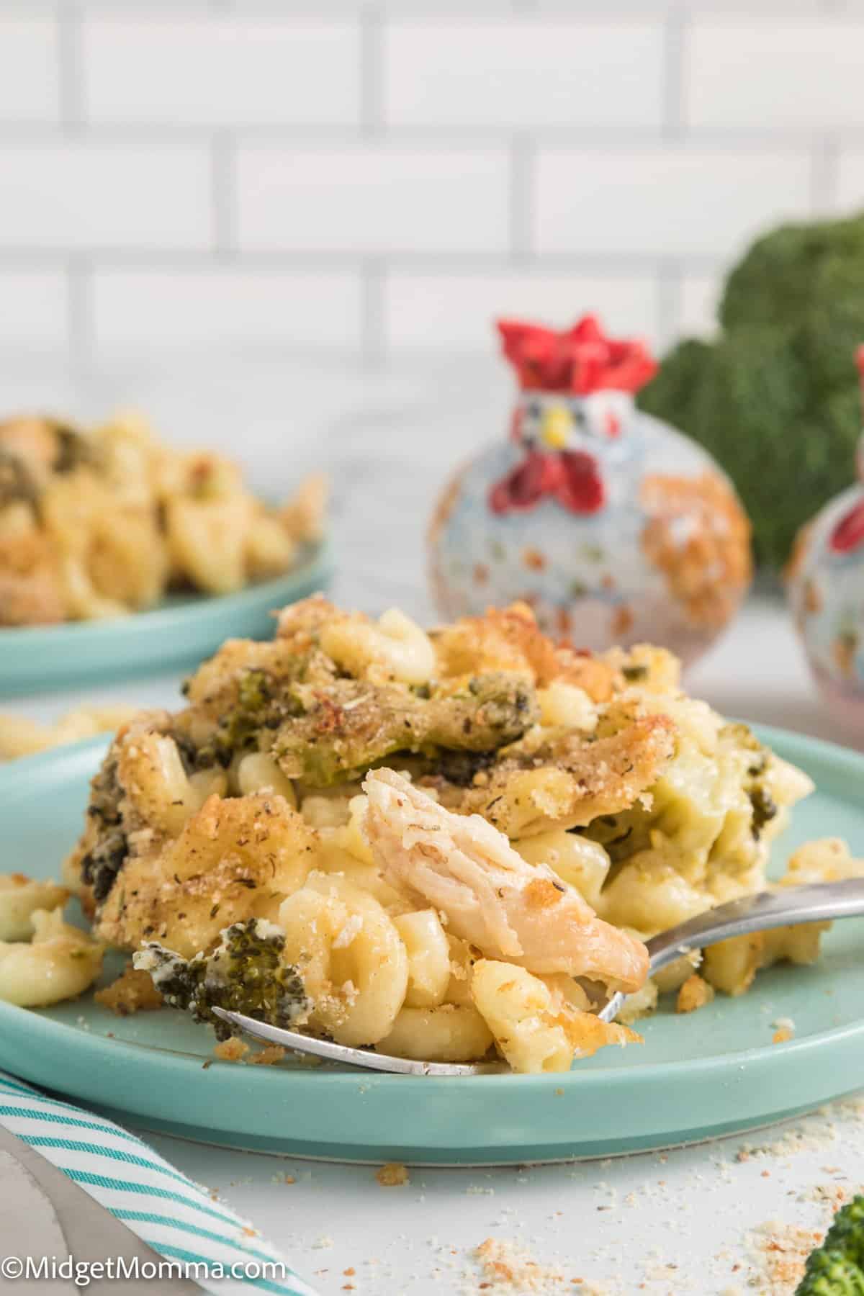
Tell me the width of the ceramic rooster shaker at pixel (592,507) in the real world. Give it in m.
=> About 0.079 metres
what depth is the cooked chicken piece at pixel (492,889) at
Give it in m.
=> About 0.473 metres
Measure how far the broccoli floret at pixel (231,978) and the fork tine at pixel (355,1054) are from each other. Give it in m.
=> About 0.025 metres
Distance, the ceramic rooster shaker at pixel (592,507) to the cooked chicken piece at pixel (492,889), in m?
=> About 0.239 metres
